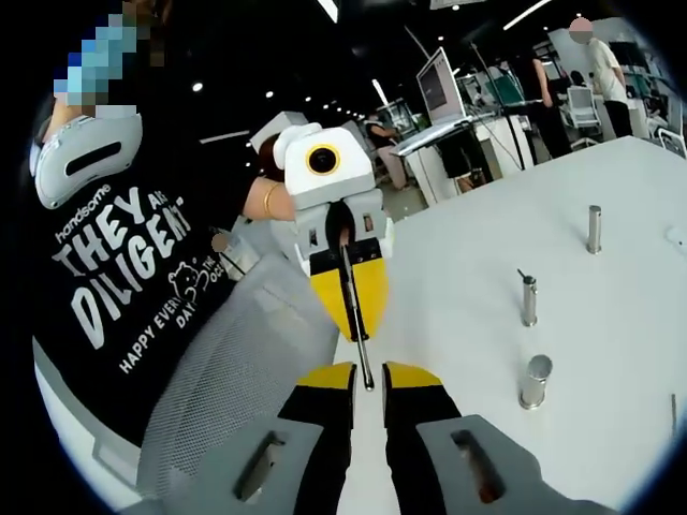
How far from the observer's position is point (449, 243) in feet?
1.31

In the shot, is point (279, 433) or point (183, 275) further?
point (183, 275)

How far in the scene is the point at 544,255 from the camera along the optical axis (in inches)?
9.51

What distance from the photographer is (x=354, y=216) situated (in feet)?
0.60

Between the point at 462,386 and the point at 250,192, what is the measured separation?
1.383ft

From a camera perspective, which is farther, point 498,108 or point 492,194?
point 498,108

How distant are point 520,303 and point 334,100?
17.732 ft

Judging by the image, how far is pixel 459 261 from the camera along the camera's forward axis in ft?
1.12

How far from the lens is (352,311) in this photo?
0.13 meters

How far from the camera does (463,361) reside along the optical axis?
8.11 inches

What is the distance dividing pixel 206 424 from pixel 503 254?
45.7 centimetres

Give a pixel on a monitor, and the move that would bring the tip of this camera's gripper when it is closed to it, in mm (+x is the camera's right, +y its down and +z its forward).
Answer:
[439,88], offset (278, -661, 449)

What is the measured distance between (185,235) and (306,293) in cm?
22.6

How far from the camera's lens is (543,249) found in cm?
25.1

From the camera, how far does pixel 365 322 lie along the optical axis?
124 millimetres

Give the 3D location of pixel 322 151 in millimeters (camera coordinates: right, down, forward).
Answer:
(-28, -88, 164)

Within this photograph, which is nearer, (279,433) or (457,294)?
(279,433)

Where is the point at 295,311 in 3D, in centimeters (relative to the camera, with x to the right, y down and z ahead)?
(-10.1, 8.0, 35.8)
